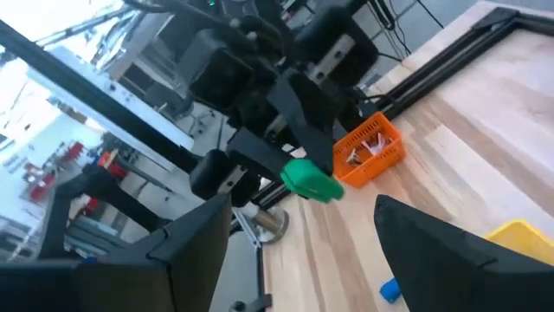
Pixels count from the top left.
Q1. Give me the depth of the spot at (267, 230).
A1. 70.7 centimetres

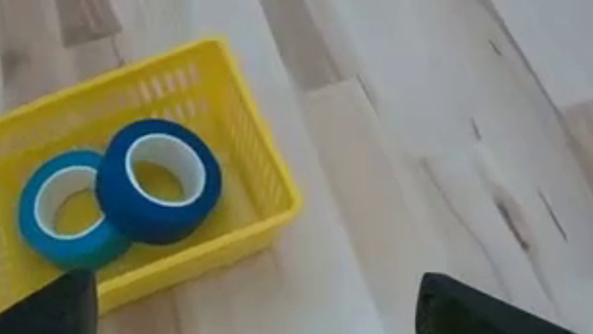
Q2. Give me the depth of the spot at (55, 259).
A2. 30.5 centimetres

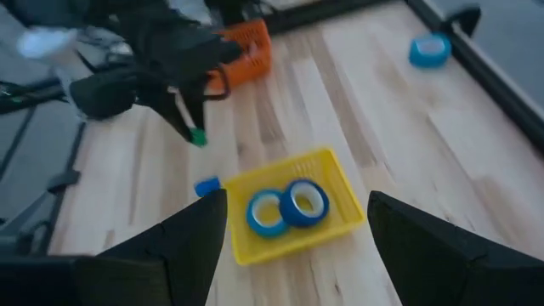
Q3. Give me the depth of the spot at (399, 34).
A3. 53.6 centimetres

